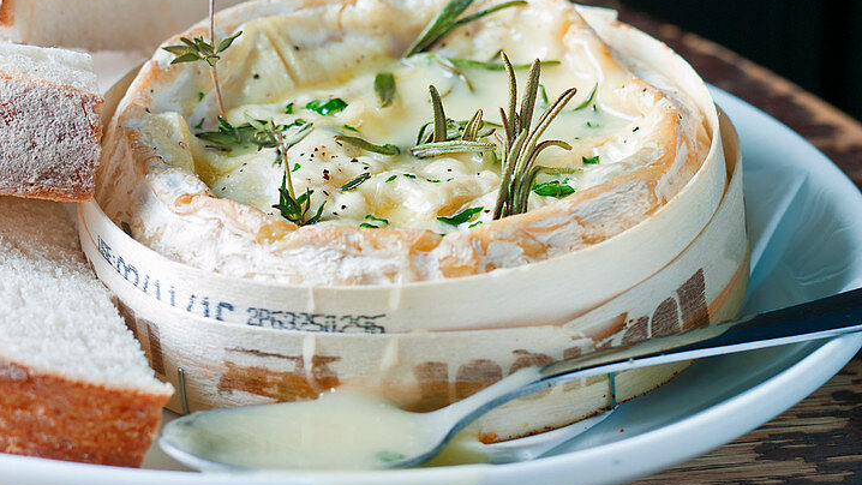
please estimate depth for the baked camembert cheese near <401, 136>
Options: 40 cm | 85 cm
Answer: 40 cm
